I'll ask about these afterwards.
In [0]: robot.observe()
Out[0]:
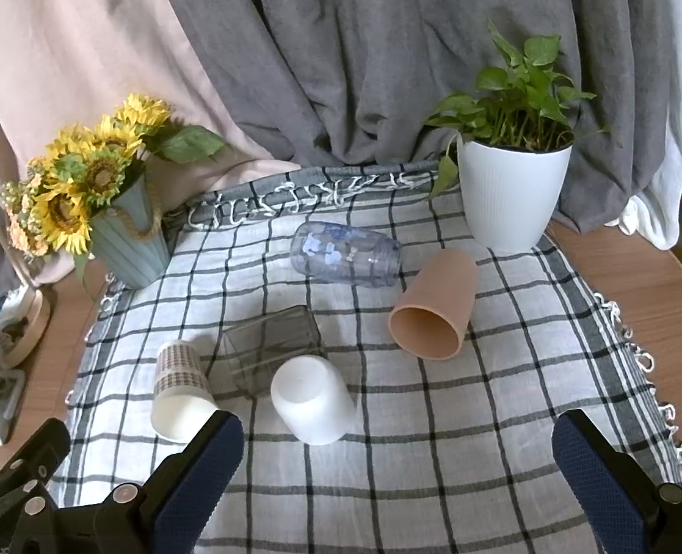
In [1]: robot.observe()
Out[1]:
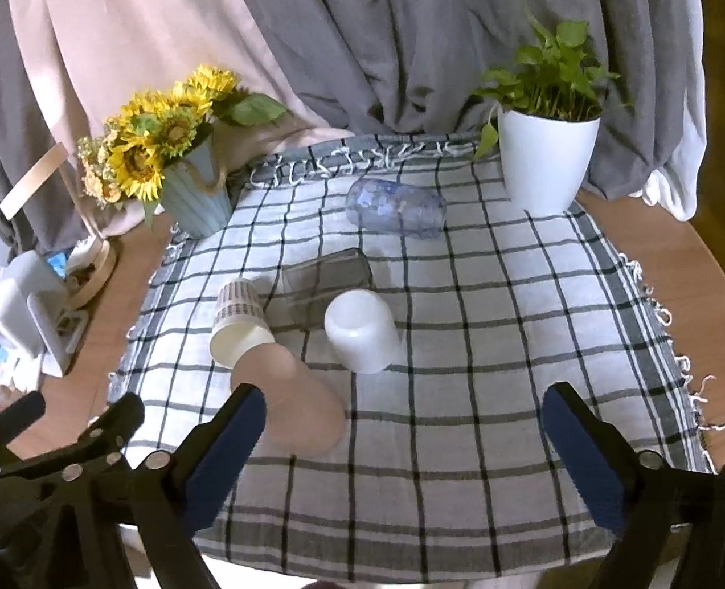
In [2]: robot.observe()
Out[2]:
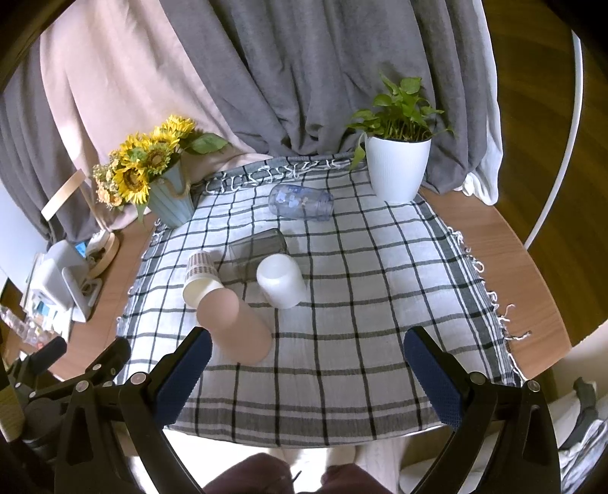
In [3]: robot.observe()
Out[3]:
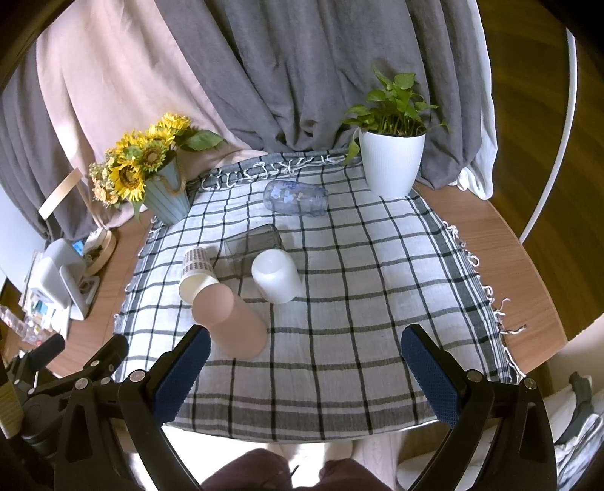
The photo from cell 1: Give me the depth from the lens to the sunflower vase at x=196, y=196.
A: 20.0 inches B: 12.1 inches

A

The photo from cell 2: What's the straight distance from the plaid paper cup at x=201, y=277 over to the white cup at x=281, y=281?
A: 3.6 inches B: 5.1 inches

B

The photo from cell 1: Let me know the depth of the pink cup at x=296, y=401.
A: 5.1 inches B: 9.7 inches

B

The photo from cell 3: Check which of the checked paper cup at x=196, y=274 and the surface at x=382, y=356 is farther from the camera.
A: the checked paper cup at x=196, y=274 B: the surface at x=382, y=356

A

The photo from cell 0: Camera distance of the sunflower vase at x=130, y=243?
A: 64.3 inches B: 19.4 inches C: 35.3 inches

B

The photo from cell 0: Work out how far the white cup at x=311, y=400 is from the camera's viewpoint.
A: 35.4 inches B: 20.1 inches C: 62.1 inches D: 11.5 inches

D

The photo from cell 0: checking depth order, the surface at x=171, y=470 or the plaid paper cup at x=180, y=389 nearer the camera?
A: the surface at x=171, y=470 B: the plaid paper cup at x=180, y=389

A

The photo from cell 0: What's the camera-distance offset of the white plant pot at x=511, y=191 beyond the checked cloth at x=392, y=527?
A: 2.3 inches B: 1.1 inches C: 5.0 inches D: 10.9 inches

C

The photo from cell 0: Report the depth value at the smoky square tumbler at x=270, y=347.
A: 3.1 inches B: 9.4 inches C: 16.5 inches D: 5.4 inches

C

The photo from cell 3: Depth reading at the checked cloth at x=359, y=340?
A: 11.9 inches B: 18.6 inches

A

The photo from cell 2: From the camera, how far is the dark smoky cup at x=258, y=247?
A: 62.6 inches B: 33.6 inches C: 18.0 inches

C

